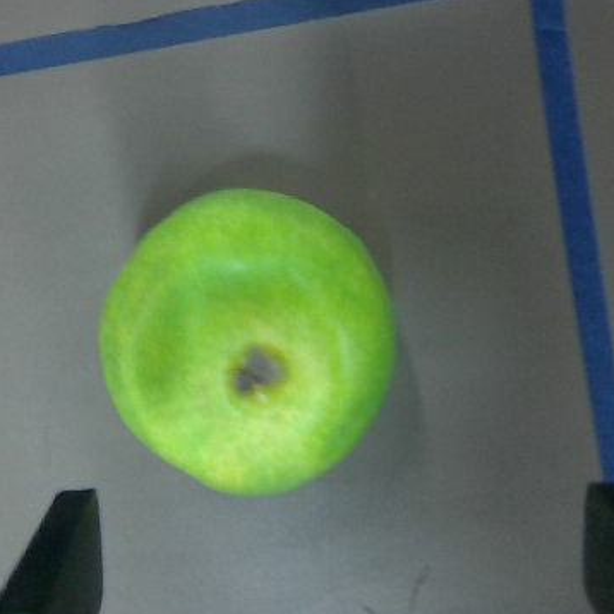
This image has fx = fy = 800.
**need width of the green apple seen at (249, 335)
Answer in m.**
~0.07 meters.

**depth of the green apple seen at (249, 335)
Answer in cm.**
~19 centimeters.

